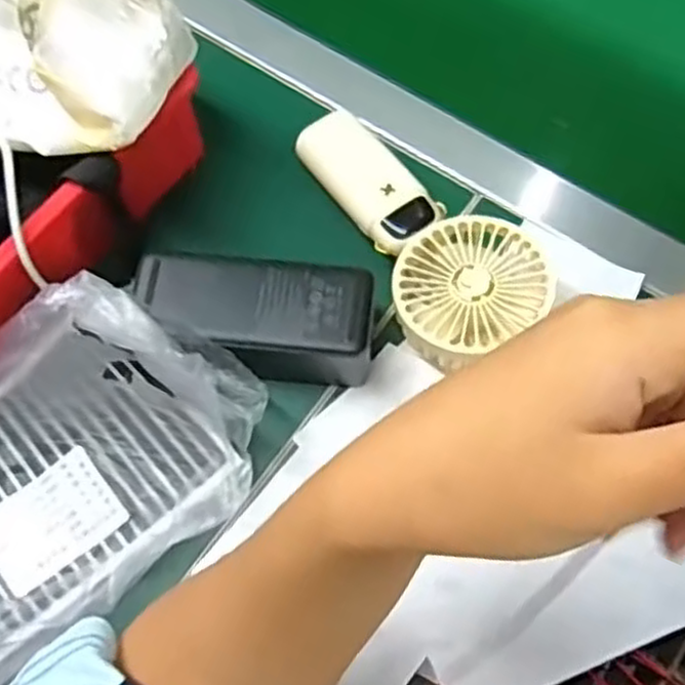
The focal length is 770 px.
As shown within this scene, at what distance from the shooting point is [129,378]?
406 millimetres

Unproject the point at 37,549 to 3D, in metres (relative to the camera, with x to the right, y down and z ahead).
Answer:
(-0.159, 0.110, 0.400)

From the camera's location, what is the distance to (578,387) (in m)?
0.169

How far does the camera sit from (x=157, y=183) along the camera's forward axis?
475 mm

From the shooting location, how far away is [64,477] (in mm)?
413

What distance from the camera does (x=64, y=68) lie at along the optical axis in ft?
1.296

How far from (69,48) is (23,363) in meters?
0.164

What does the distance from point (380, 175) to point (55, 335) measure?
0.673ft

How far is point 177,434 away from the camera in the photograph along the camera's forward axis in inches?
16.04

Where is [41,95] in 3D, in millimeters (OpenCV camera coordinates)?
(-159, -128, 421)

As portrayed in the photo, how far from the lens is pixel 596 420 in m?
0.168

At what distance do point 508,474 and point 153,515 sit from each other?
0.275m

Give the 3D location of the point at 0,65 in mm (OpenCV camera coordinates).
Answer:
(-185, -148, 433)

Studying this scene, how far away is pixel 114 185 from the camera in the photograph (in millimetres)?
438

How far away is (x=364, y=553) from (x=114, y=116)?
0.947ft

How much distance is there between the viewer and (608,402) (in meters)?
0.168
